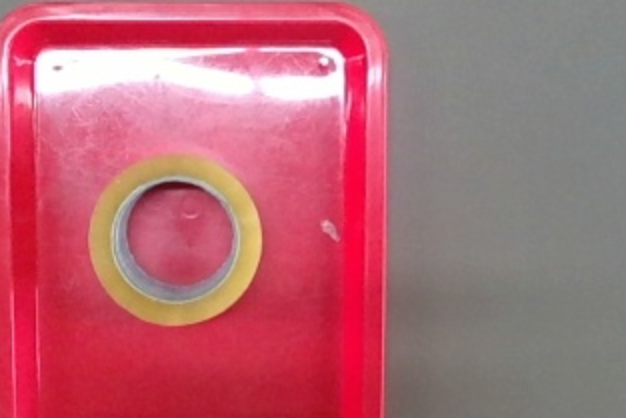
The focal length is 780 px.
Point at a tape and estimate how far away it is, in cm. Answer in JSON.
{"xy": [169, 305], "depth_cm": 50.3}
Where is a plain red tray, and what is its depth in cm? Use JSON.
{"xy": [259, 399], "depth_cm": 55.7}
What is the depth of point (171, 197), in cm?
54.8
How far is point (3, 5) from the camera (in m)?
0.540
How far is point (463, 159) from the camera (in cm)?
54.9
